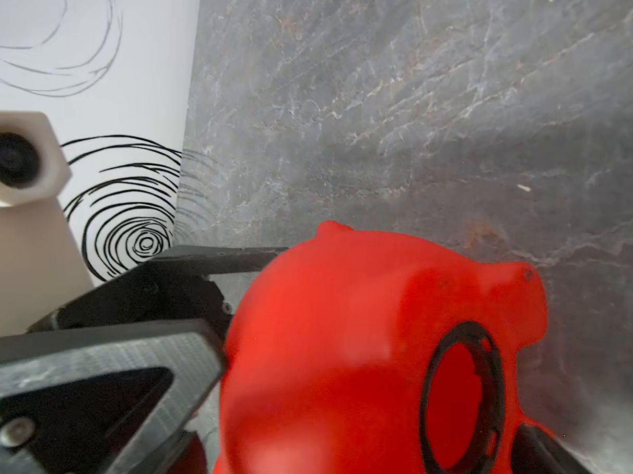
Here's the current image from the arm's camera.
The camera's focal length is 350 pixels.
How much more remote from the camera is the surface at x=376, y=80 than the surface at x=21, y=355? -> The gap is 107mm.
In terms of distance from the camera, by what margin does the surface at x=113, y=153 exceed the surface at x=115, y=300? -> Approximately 384mm.
Camera distance of the surface at x=454, y=228? -> The surface at x=454, y=228 sits about 160mm away.
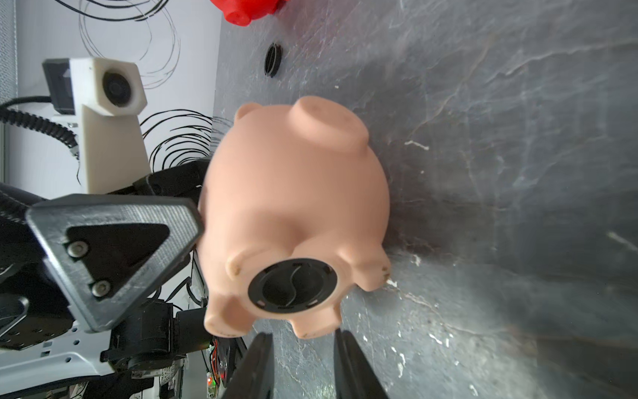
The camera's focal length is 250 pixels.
How much more remote from the camera is the surface at x=198, y=50 than the surface at x=372, y=48? -> The gap is 440mm.
Camera distance of the surface at x=287, y=88? -> The surface at x=287, y=88 sits about 272mm away.
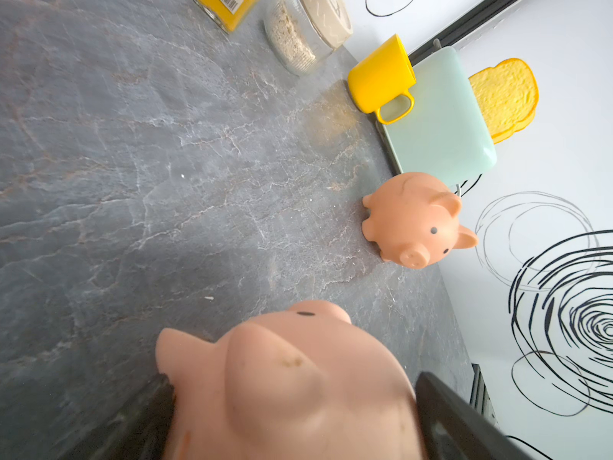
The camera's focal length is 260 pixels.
How much more remote from the camera is the surface at x=248, y=191 than the surface at x=173, y=217? -> The gap is 54mm.
Camera distance of the surface at x=125, y=366? -> The surface at x=125, y=366 sits about 106mm away.
